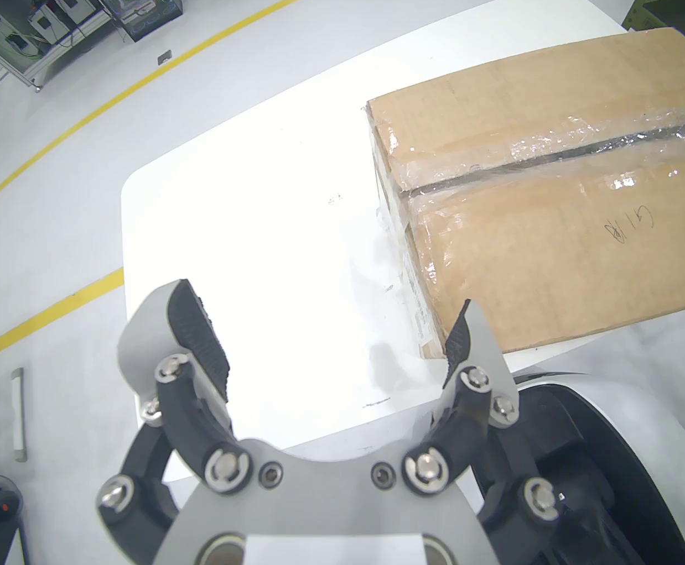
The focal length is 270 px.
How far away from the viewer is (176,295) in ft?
0.316

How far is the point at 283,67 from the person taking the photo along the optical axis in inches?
56.23

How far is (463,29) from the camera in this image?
1.515ft

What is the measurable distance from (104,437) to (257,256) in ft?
4.209

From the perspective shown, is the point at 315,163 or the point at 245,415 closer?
the point at 245,415

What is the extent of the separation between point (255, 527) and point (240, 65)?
2.063 meters

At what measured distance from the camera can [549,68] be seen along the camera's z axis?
0.699ft

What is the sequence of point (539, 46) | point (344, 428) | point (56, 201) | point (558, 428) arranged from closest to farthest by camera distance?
point (344, 428)
point (539, 46)
point (558, 428)
point (56, 201)

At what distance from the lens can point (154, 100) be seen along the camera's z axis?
1.577m

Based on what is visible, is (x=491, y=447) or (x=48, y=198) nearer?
(x=491, y=447)

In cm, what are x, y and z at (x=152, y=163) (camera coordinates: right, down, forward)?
(-39.6, -25.0, 52.3)

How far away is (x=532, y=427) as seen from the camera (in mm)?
596

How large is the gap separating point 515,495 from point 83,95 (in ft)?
10.133

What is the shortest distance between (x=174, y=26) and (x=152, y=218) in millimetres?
2407

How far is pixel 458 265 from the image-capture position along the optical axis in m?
0.180

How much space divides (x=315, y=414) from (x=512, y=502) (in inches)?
11.90

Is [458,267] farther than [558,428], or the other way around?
[558,428]

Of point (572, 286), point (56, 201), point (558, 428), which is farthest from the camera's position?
point (56, 201)

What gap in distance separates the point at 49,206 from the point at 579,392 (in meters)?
2.685

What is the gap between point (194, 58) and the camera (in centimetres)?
162.3

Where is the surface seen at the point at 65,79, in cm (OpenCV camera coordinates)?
(-242.2, -179.4, 197.6)

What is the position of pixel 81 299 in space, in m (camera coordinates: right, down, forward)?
(-1.348, 0.088, 1.238)

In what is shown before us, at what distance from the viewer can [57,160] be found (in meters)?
1.637
